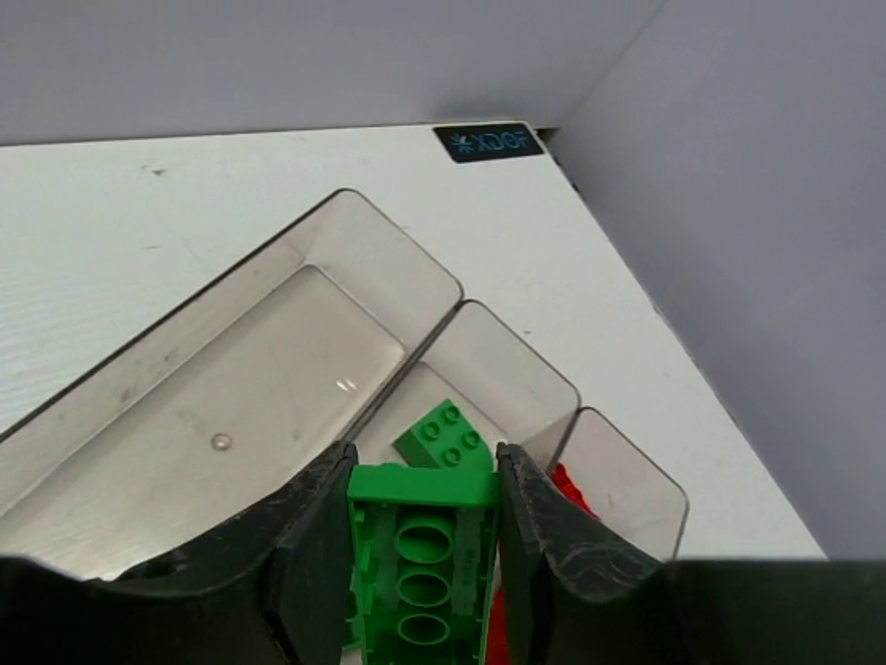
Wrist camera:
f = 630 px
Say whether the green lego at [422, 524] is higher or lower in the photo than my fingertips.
lower
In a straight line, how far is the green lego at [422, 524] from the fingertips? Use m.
0.021 m
